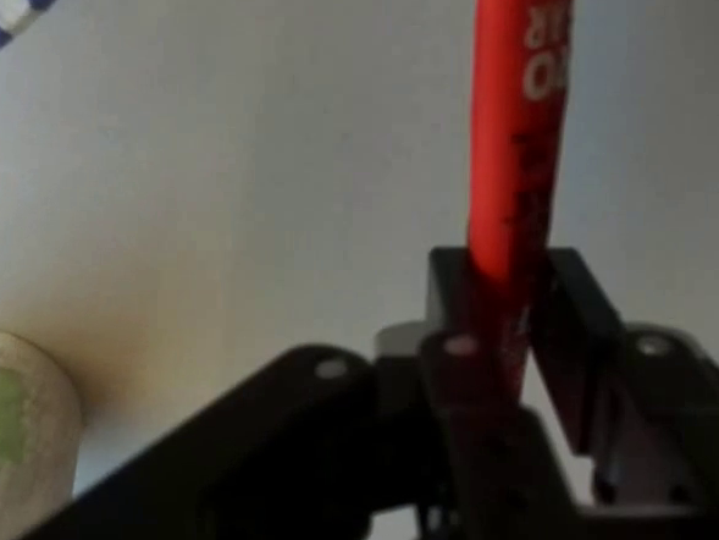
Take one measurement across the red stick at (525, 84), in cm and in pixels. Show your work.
Real size ≈ 1.3 cm
Edge pixels: (474, 83), (566, 86)
Size in pixels = √((566 − 474)² + (86 − 83)²) = 92 px
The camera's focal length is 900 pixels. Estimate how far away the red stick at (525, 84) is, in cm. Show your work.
Distance = focal length × real size ÷ size in pixels = 900 × 1.3 ÷ 92 = 12.7 cm
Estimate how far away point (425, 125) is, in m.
0.198
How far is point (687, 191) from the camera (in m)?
0.207
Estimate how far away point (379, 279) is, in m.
0.222
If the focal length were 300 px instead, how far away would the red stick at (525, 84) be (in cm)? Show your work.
Distance = focal length × real size ÷ size in pixels = 300 × 1.3 ÷ 92 = 4.2 cm
